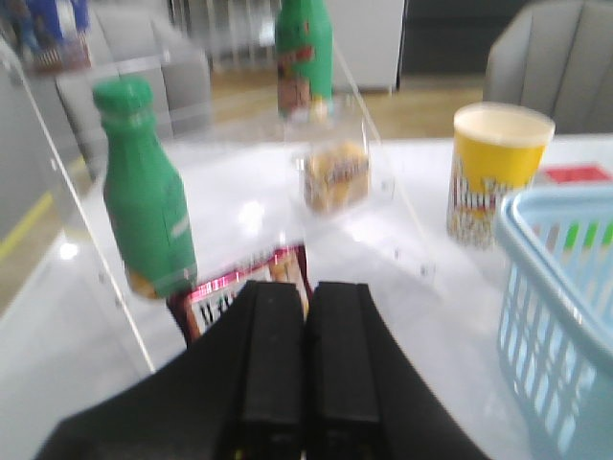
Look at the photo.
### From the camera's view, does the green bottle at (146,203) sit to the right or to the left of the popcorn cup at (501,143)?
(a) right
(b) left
b

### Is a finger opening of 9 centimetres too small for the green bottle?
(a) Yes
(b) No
b

